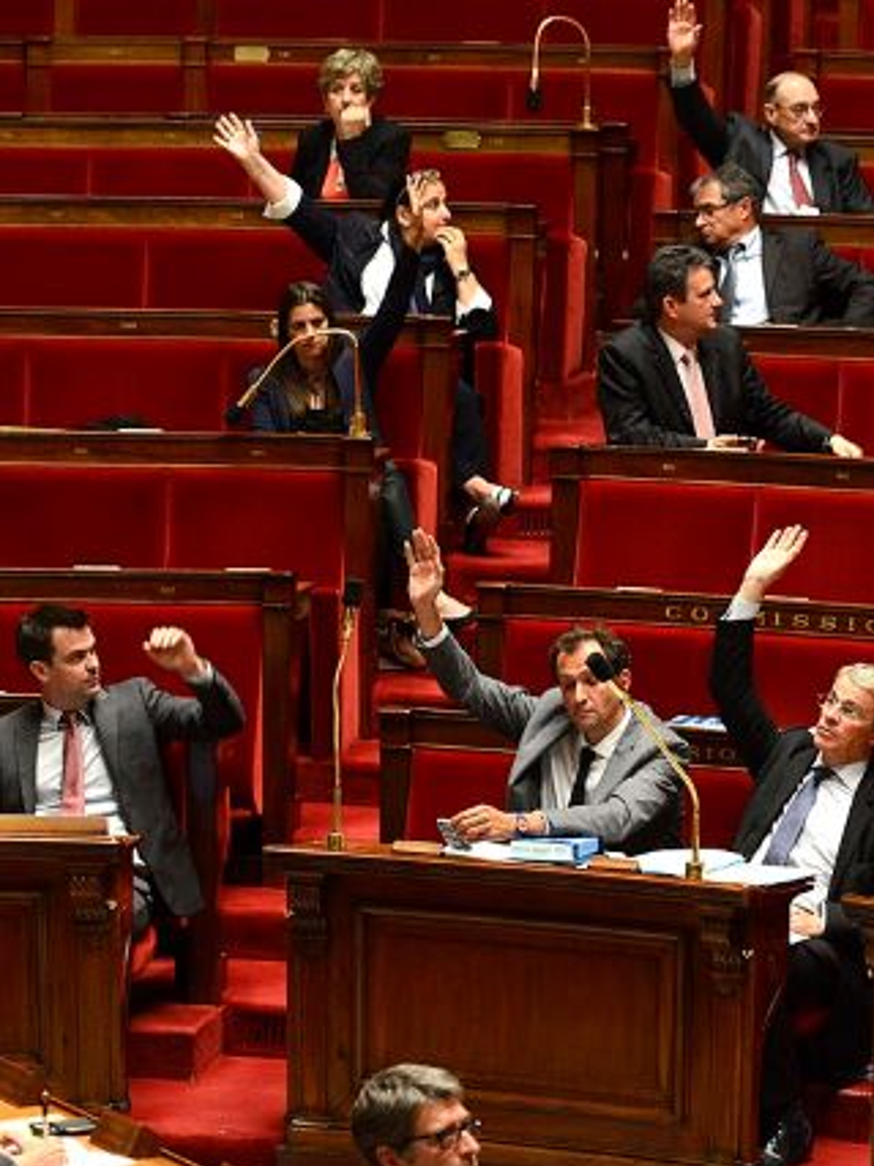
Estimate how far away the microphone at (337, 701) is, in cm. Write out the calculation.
Edge pixels: (349, 582), (334, 848)
Actual size across the view: about 36.9 cm
Size in the image = sqrt((349 - 334)^2 + (848 - 582)^2) = 266 px
Focal length: about 6950 px
Distance = focal length * actual size / size in the image = 6950 * 36.9 / 266 = 964.1 cm
